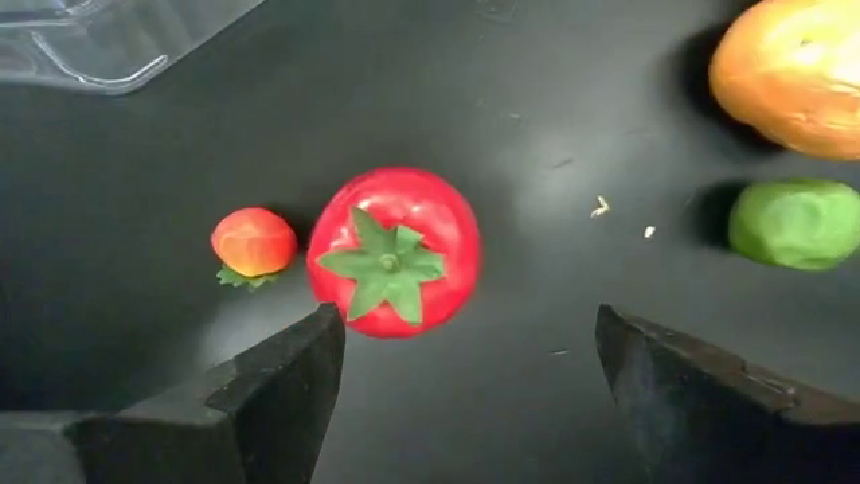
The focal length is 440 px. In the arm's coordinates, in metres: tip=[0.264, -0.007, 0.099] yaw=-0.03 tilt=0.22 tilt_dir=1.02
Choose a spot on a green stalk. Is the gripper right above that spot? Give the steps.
Green stalk: pixel (391, 252)
Going straight down, the gripper lands at: (447, 278)
Gap right in the image ≈ -0.020 m
Gap up in the image ≈ 0.010 m
Image right, in the arm's axes = (cos(yaw), sin(yaw)) = (cos(-0.03), sin(-0.03)) = (1.000, -0.030)
Image up, in the arm's axes = (-sin(yaw), cos(yaw)) = (0.030, 1.000)
Move = gap right * image right + gap up * image up = -0.020 * (1.000, -0.030) + 0.010 * (0.030, 1.000) = (-0.020, 0.011) m
New position = tip + move = (0.264, -0.007) + (-0.020, 0.011) = (0.244, 0.004) m
Length of the move = sqrt((-0.020)^2 + 0.011^2) = 0.023 m
Lined up (within 0.02 m)? 0.023 >= 0.02, so no
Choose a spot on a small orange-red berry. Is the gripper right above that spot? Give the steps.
Small orange-red berry: pixel (253, 242)
Going straight down, the gripper lands at: (447, 278)
Gap right in the image ≈ -0.076 m
Gap up in the image ≈ 0.010 m
Image right, in the arm's axes = (cos(yaw), sin(yaw)) = (cos(-0.03), sin(-0.03)) = (1.000, -0.030)
Image up, in the arm's axes = (-sin(yaw), cos(yaw)) = (0.030, 1.000)
Move = gap right * image right + gap up * image up = -0.076 * (1.000, -0.030) + 0.010 * (0.030, 1.000) = (-0.076, 0.012) m
New position = tip + move = (0.264, -0.007) + (-0.076, 0.012) = (0.188, 0.005) m
Length of the move = sqrt((-0.076)^2 + 0.012^2) = 0.077 m
Lined up (within 0.02 m)? 0.077 >= 0.02, so no
